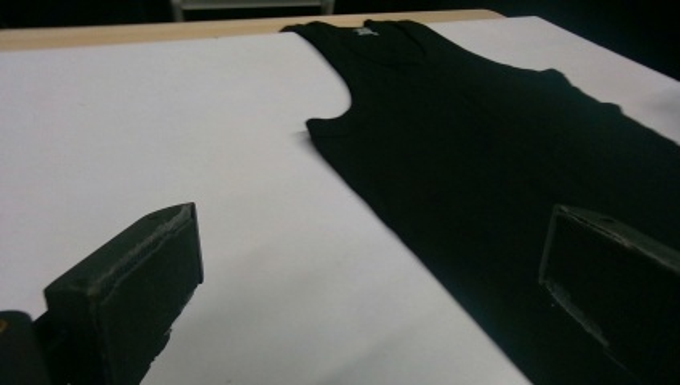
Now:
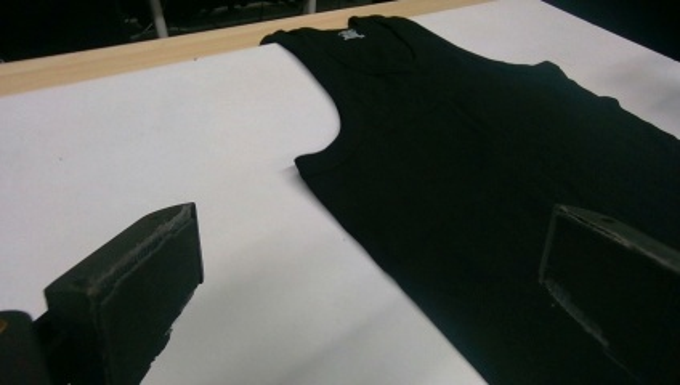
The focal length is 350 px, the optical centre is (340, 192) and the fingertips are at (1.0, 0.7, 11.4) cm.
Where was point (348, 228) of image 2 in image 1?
[354, 186]
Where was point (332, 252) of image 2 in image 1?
[337, 206]
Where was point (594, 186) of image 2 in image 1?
[596, 175]
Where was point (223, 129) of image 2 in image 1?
[239, 94]
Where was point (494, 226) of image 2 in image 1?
[498, 198]
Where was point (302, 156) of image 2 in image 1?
[313, 119]
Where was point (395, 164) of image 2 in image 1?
[402, 137]
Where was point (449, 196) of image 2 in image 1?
[454, 169]
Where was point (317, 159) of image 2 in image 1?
[328, 125]
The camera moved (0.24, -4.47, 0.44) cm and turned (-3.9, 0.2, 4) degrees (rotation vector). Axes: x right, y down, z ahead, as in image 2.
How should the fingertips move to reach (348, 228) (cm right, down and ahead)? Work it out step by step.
In image 1: (354, 186)
Lens distortion: small
Without the rotation = (354, 186) rotated by (3.9, -0.2, -4) degrees = (352, 161)
Shift in y = 161 - 228 = -67 px
Pixels from centre = 161 - 192 = -31 px
Depth = (focal length * move down - pixels from centre * move ahead) / shift = (350 * (-4.47) - (-31) * 0.44) / (-67) = (-1564.5 - (-13.64)) / (-67) = -1550.86 / (-67) = 23.1 cm
Right of the camera = (x - centre x) * depth / focal length = (348 - 340) * 23.1 / 350 = 0.5 cm
Down from the camera = (y - centre y) * depth / focal length = (228 - 192) * 23.1 / 350 = 2.4 cm
Offset = (right, down, depth) - fingertips = (0.5, 2.4, 23.1) - (1.0, 0.7, 11.4) = (-0.5, 1.7, 11.7) cm
Would closing now pinch that exact spot? no
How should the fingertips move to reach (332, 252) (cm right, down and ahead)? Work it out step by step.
In image 1: (337, 206)
Lens distortion: small
Without the rotation = (337, 206) rotated by (3.9, -0.2, -4) degrees = (336, 182)
Shift in y = 182 - 252 = -70 px
Pixels from centre = 182 - 192 = -10 px
Depth = (focal length * move down - pixels from centre * move ahead) / shift = (350 * (-4.47) - (-10) * 0.44) / (-70) = (-1564.5 - (-4.4)) / (-70) = -1560.1 / (-70) = 22.3 cm
Right of the camera = (x - centre x) * depth / focal length = (332 - 340) * 22.3 / 350 = -0.5 cm
Down from the camera = (y - centre y) * depth / focal length = (252 - 192) * 22.3 / 350 = 3.8 cm
Offset = (right, down, depth) - fingertips = (-0.5, 3.8, 22.3) - (1.0, 0.7, 11.4) = (-1.5, 3.1, 10.9) cm
Would closing now pinch that exact spot? no
